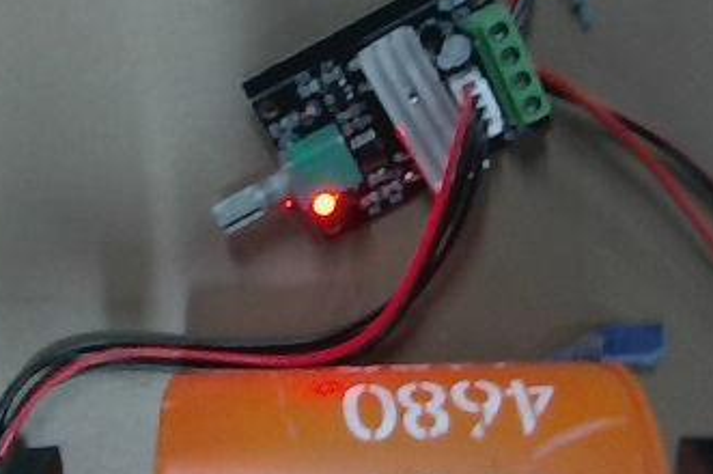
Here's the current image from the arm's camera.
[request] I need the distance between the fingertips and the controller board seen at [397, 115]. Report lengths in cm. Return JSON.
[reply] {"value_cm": 6}
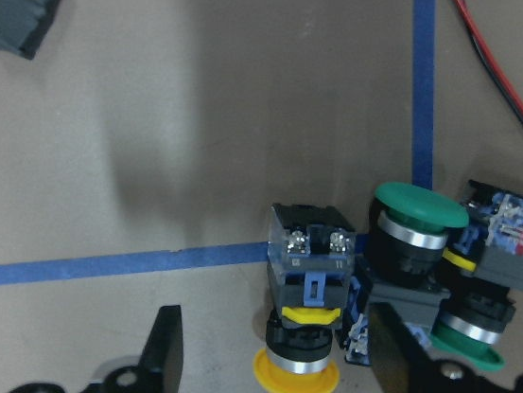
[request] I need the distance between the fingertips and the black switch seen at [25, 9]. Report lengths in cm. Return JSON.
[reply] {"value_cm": 15}
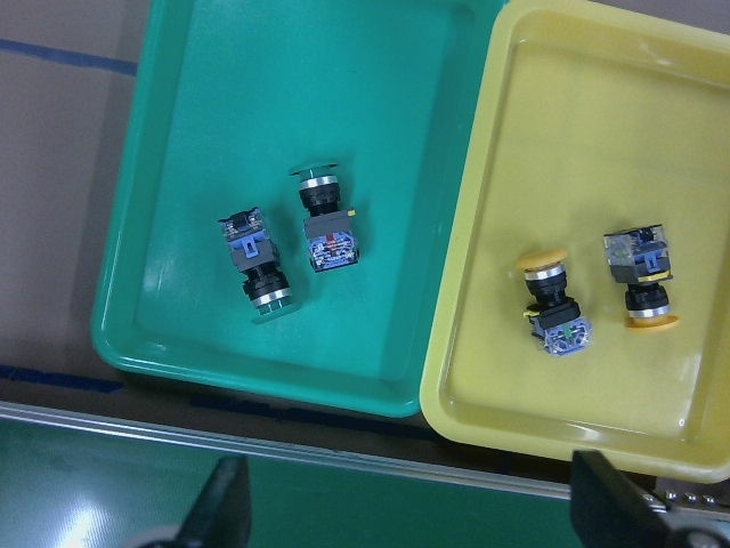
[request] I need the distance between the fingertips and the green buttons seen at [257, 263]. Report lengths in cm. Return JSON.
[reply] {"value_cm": 23}
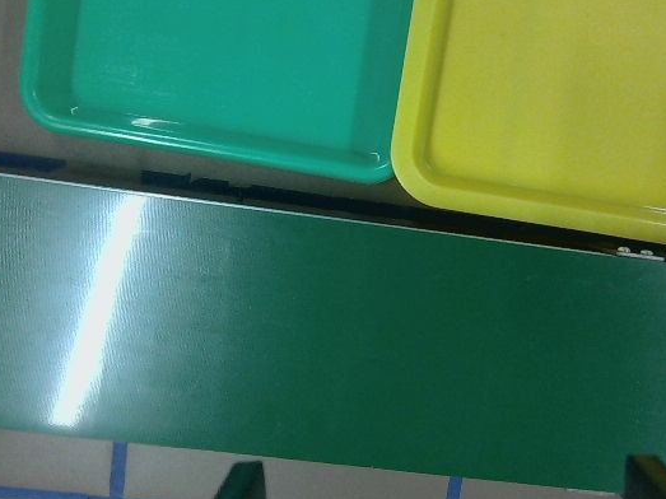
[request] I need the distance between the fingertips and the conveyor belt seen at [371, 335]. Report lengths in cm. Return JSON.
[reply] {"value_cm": 20}
